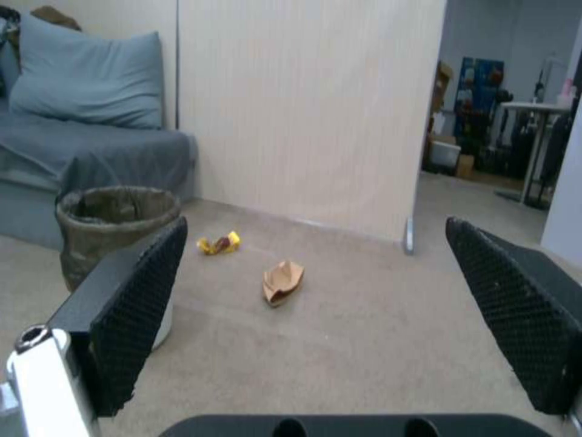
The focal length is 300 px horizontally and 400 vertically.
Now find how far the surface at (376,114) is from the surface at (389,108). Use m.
0.065 meters.
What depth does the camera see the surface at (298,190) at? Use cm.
165.0 centimeters.
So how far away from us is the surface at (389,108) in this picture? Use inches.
56.6 inches.
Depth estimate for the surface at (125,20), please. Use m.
1.645 meters.
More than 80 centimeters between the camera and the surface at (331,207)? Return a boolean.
True
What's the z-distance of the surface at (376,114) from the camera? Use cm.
145.9 centimeters.
